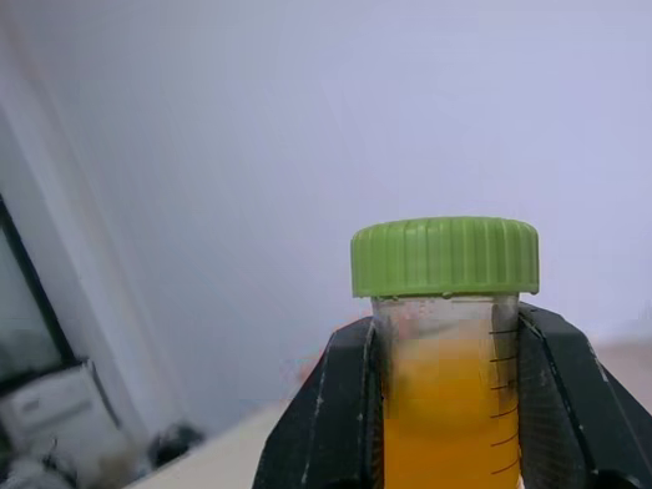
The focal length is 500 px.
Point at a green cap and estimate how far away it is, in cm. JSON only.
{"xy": [461, 255], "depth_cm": 7.7}
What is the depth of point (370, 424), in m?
0.067
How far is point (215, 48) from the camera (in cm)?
83.8
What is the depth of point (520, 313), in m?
0.091
